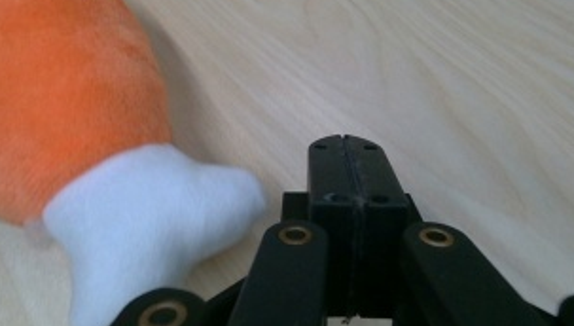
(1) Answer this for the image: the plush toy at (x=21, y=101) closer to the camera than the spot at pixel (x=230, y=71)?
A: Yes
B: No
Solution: A
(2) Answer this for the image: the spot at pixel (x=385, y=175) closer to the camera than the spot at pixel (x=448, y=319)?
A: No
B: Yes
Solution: A
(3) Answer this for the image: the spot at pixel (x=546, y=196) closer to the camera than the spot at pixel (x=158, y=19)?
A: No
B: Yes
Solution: B
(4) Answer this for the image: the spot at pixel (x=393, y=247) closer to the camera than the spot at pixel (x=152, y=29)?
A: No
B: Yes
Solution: B
